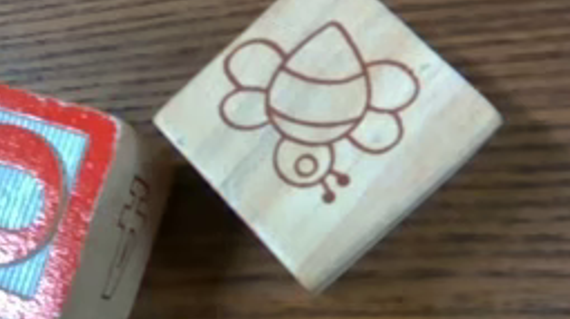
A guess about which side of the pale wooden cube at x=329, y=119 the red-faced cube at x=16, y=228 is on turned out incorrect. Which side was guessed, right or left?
right
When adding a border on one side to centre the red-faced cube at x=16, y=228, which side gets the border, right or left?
left
